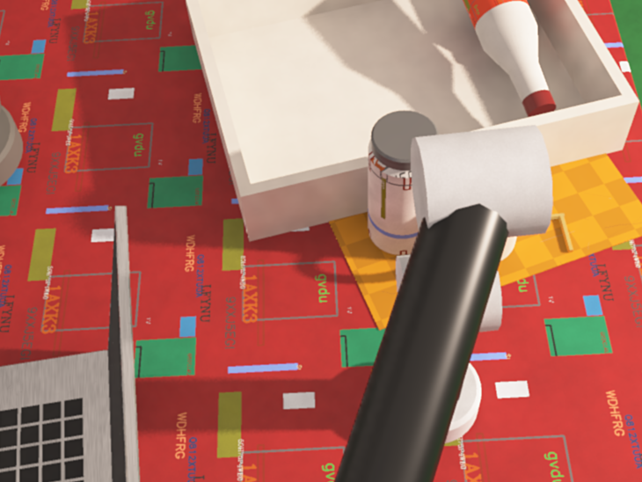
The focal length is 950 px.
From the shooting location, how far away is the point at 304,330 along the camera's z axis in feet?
2.925

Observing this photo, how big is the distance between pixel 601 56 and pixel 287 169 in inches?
13.42

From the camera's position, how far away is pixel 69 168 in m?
1.011

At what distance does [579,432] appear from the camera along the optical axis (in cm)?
82.4

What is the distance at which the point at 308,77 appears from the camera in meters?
1.064

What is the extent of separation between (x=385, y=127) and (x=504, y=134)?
32.5 cm

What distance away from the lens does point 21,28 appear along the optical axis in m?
1.131

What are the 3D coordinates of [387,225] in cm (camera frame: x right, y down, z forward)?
(6.2, -1.4, 88.9)

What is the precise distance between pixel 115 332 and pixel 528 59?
513 mm

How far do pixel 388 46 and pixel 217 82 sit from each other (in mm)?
224

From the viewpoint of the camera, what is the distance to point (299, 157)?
1.002 meters

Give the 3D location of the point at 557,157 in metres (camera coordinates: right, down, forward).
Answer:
(0.241, -0.085, 0.973)

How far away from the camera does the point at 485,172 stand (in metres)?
0.494

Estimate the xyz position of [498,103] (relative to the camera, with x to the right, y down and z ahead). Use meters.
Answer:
(0.192, -0.149, 1.031)

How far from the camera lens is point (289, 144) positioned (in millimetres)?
1012

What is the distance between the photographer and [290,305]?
0.907 m

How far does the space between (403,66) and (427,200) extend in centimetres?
60.1
